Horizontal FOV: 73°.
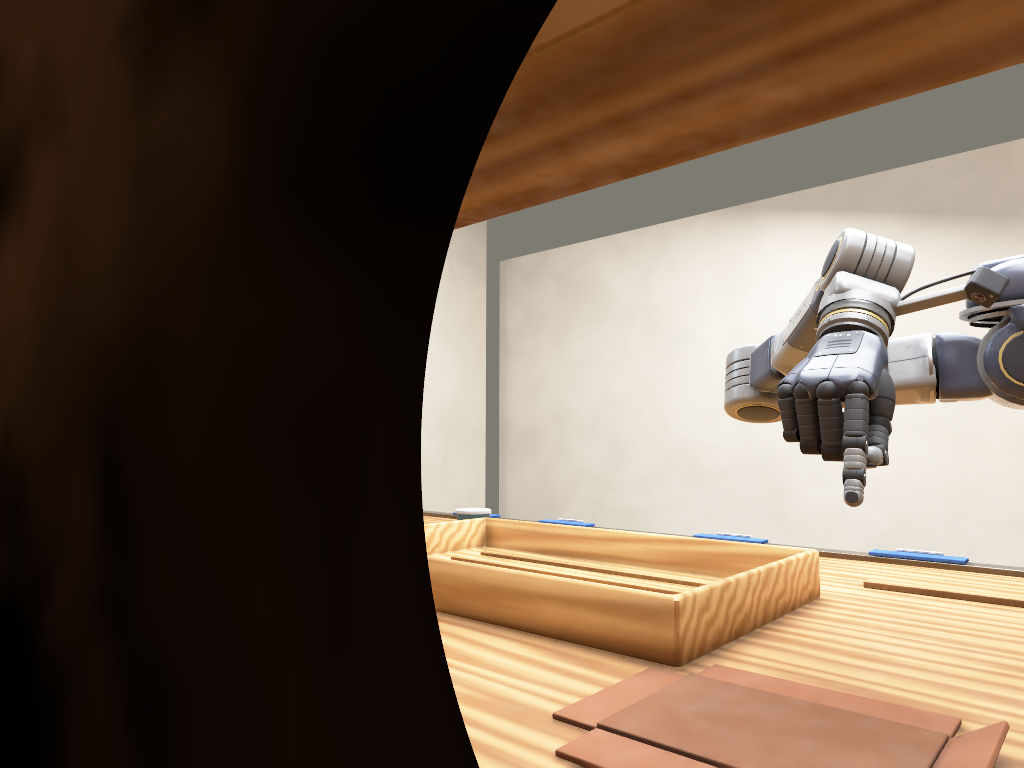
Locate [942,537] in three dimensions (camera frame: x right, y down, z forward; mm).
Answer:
(1691, 603, 2716)

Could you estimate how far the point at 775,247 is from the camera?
3.233 meters

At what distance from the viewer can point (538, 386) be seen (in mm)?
4124

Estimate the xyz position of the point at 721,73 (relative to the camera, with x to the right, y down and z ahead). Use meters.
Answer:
(0.082, -0.121, 0.270)

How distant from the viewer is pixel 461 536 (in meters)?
1.600

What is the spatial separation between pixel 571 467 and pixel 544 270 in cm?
118.6

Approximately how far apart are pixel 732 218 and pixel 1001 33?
10.955 feet

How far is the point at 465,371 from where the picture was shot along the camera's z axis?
411.9 centimetres

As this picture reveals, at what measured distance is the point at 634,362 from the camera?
3.697m

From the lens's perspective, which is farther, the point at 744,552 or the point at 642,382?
the point at 642,382

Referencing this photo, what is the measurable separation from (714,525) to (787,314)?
1.055 meters

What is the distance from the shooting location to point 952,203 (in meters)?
2.770

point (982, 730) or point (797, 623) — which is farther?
point (797, 623)

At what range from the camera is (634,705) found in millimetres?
654

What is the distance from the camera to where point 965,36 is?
9.68 inches

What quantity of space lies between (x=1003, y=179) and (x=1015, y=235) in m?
0.227

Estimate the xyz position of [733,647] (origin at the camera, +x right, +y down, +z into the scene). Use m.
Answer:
(0.281, 0.334, 0.876)

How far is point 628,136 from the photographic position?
326 mm

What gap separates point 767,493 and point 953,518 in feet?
2.397

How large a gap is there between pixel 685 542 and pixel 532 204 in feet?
3.410

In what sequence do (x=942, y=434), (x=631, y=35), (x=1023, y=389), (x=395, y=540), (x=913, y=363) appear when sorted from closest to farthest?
1. (x=395, y=540)
2. (x=631, y=35)
3. (x=1023, y=389)
4. (x=913, y=363)
5. (x=942, y=434)

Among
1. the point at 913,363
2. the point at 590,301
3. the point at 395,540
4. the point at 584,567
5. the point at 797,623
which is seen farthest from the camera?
the point at 590,301

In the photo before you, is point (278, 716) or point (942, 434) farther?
point (942, 434)
